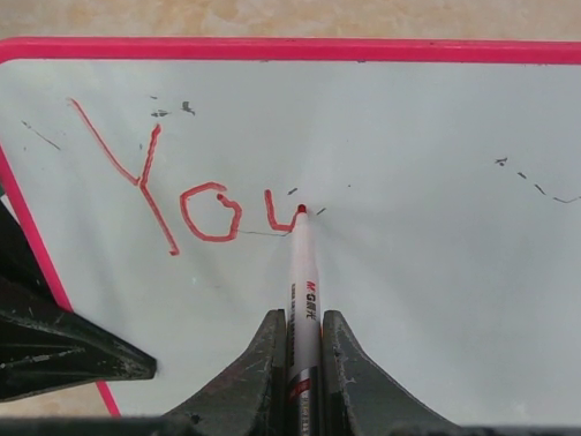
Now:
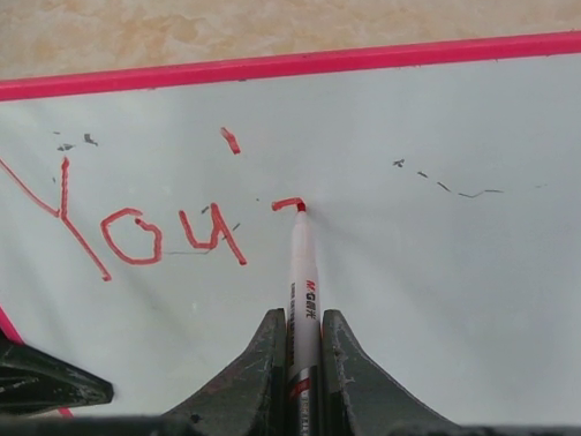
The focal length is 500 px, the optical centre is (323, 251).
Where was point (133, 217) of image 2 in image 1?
[215, 192]
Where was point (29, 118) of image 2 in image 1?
[127, 79]
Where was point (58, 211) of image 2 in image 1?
[138, 179]
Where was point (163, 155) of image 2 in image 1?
[260, 130]
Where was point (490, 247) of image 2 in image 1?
[569, 251]
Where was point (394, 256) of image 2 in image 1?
[473, 252]
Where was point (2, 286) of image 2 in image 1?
[62, 252]
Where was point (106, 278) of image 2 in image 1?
[174, 252]
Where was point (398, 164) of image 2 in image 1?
[500, 162]
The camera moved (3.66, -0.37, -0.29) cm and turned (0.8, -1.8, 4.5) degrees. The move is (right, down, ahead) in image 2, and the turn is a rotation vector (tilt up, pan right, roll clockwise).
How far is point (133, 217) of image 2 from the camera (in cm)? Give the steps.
Match in image 1: (215, 192)
Lens distortion: small
Without the rotation = (215, 192) rotated by (-0.8, 1.8, -4.5) degrees = (227, 207)
Parallax in x = 227 - 133 = 94 px
Pixels from centre = 227 - 323 = -96 px
Depth = (focal length × move right - pixels from centre × move ahead) / parallax = (500 × 3.66 - (-96) × (-0.29)) / 94 = (1830 - 27.84) / 94 = 1802.16 / 94 = 19.2 cm
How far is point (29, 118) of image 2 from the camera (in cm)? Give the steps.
Match in image 1: (127, 79)
Lens distortion: small
Without the rotation = (127, 79) rotated by (-0.8, 1.8, -4.5) degrees = (133, 104)
Parallax in x = 133 - 29 = 104 px
Pixels from centre = 133 - 323 = -190 px
Depth = (focal length × move right - pixels from centre × move ahead) / parallax = (500 × 3.66 - (-190) × (-0.29)) / 104 = (1830 - 55.1) / 104 = 1774.9 / 104 = 17.1 cm
